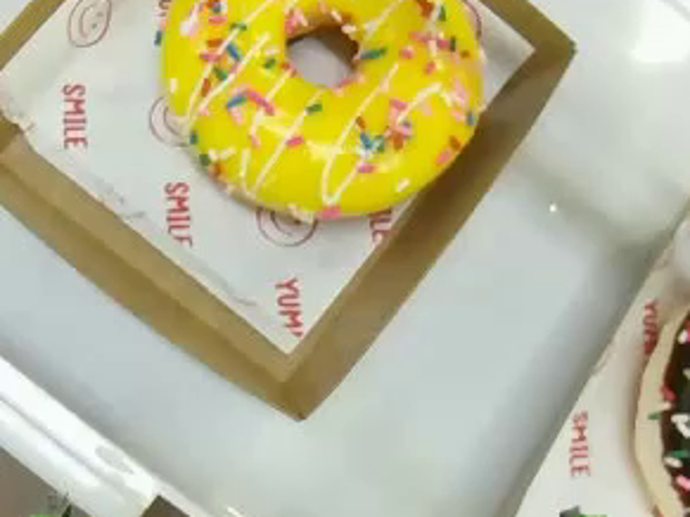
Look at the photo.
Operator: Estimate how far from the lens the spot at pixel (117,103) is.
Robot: 25.0cm
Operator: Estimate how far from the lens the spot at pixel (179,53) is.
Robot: 22.7cm
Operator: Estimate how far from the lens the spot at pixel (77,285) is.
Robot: 23.7cm
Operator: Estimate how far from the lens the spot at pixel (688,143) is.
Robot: 28.8cm
